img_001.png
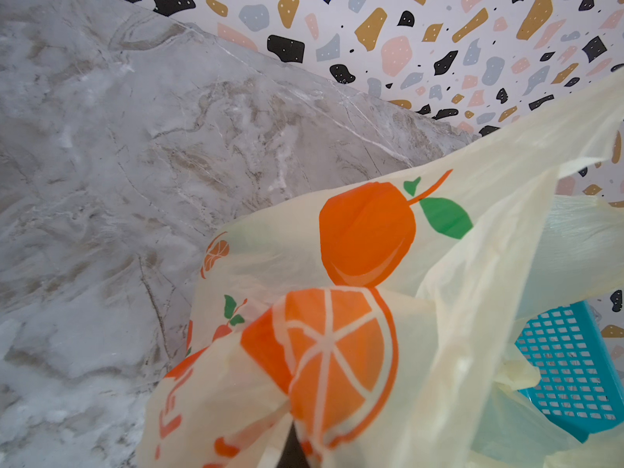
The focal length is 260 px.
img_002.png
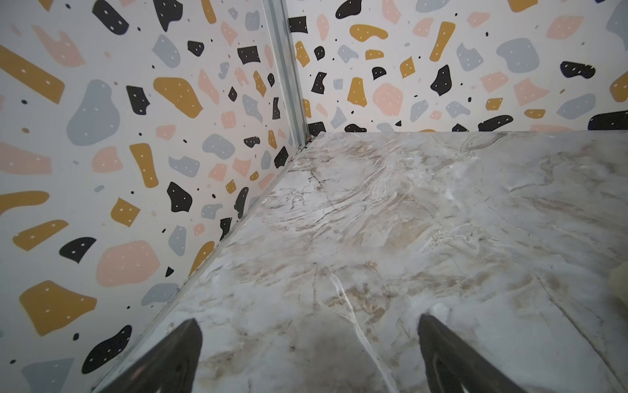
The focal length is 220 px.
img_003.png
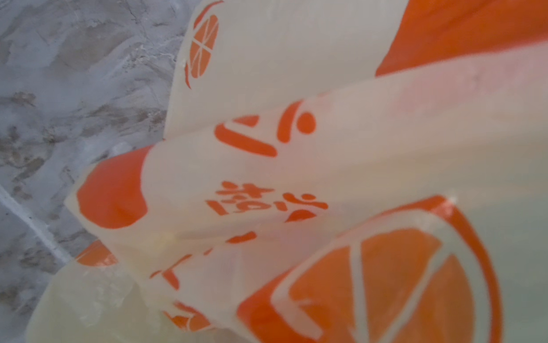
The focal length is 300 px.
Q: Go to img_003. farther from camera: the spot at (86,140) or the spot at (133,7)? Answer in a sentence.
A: The spot at (133,7) sits farther back.
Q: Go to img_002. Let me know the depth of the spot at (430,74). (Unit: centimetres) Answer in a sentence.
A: The spot at (430,74) sits about 38.7cm away.
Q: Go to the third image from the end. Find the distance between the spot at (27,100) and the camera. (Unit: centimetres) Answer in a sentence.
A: It's 25.2cm away.
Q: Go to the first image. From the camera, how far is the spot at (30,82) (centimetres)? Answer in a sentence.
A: That's 25.8cm.
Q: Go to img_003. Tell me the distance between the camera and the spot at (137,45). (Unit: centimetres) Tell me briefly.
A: Approximately 27.7cm.
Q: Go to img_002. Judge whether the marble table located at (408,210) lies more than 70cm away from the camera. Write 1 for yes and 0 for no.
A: 0
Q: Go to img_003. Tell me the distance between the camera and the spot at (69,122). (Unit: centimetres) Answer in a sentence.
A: It's about 24.5cm away.
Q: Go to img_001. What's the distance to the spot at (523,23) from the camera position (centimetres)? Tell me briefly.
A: Somewhere near 39.7cm.
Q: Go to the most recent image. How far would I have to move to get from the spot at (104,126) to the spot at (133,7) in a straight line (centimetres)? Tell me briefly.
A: Straight line: 10.7cm.
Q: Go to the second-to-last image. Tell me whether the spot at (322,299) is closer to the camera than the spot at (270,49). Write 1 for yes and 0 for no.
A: 1
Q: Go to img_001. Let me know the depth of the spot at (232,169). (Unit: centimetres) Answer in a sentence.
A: I'd estimate 31.0cm.
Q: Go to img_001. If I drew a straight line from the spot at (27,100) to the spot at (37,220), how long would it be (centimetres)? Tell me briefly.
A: About 10.8cm apart.
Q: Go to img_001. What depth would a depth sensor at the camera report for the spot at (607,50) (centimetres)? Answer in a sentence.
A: The depth is 44.0cm.
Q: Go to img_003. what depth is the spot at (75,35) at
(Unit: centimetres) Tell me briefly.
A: 27.0cm.
